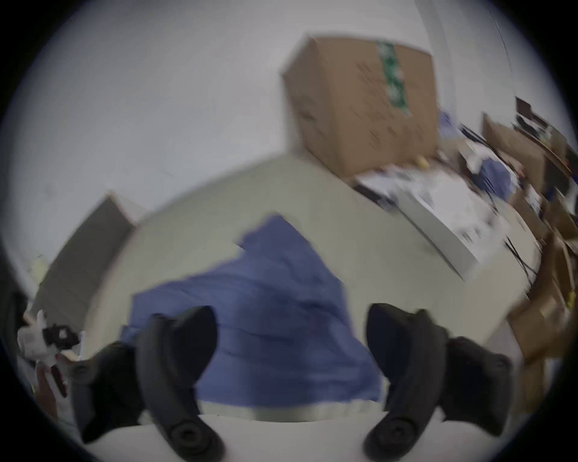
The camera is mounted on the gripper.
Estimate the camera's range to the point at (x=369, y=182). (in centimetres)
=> 55.4 centimetres.
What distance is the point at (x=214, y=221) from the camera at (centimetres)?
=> 64.6 centimetres.
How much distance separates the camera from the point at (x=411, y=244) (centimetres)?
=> 33.8 centimetres.
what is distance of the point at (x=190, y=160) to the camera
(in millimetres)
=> 942 millimetres.
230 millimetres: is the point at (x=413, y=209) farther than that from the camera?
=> Yep.
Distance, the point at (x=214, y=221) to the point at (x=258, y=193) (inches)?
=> 8.7 inches.
